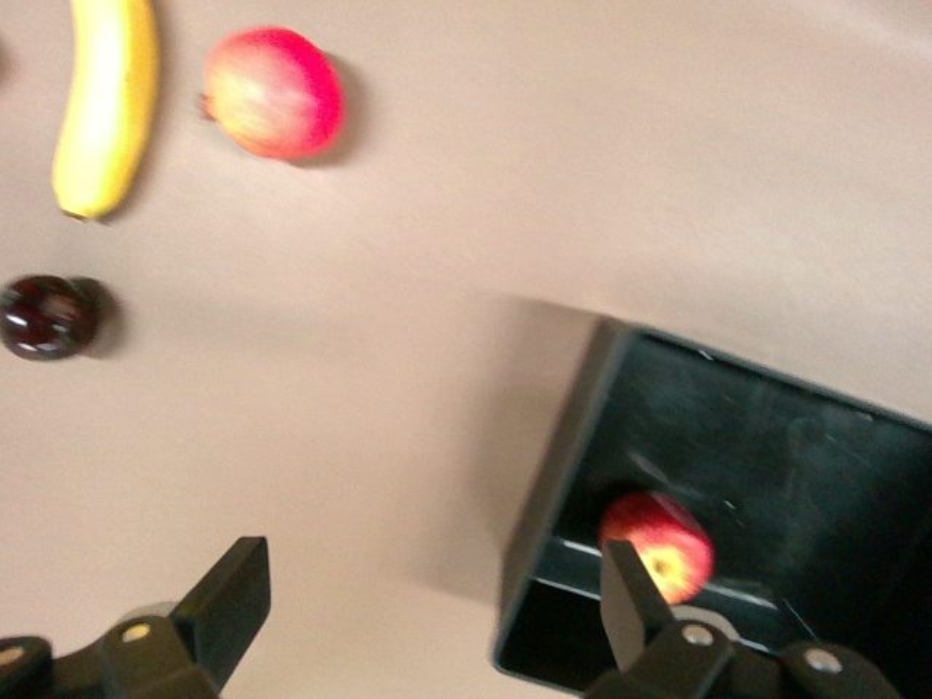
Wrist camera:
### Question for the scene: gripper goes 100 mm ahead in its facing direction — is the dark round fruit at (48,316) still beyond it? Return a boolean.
True

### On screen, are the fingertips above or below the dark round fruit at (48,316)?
Below

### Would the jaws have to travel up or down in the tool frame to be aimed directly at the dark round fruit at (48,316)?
up

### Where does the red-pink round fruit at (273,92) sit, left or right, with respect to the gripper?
left

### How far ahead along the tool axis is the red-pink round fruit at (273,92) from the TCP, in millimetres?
172

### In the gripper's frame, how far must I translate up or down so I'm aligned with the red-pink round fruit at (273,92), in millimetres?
198 up

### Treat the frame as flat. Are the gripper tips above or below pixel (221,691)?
Above

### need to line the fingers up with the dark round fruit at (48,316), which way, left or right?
left

